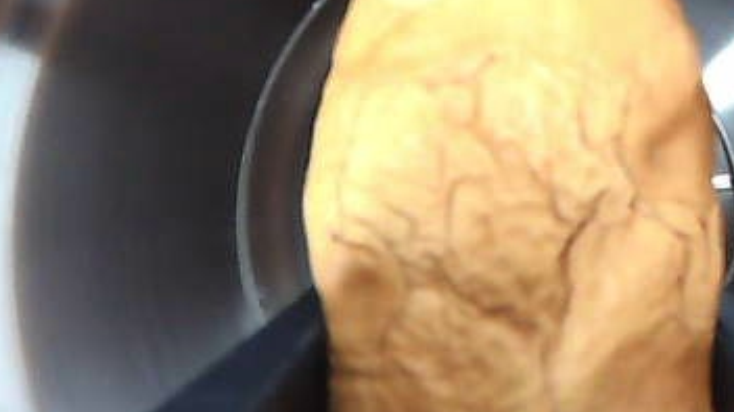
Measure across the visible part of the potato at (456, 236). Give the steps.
Real span ≈ 4.3 cm
Edges: (308, 236), (720, 236)
Span in the image = 720 − 308 = 412 px
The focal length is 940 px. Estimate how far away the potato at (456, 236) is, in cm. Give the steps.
Distance from the camera = focal length × real span ÷ span in the image = 940 × 4.3 ÷ 412 = 9.8 cm
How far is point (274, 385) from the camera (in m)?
0.09
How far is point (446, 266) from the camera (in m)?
0.09
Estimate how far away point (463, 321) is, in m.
0.09
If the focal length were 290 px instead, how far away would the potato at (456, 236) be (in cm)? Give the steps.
Distance from the camera = focal length × real span ÷ span in the image = 290 × 4.3 ÷ 412 = 3.0 cm
